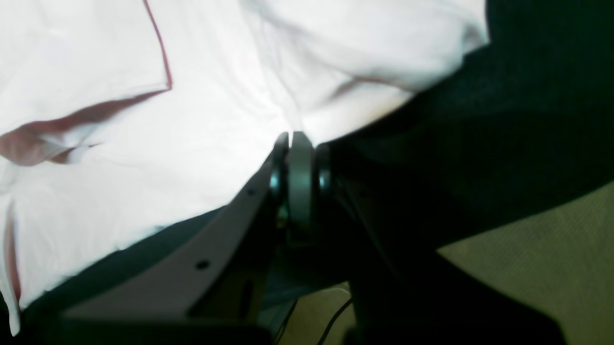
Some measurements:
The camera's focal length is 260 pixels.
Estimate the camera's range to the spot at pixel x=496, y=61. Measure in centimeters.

I'd estimate 9 cm.

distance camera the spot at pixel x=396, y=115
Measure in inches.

It's 4 in away.

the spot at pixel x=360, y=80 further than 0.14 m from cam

no

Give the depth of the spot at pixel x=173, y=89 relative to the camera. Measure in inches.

5 in.

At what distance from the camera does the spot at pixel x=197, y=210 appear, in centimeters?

The camera is 15 cm from the spot at pixel x=197, y=210.

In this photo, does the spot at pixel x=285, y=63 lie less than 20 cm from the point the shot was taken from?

yes

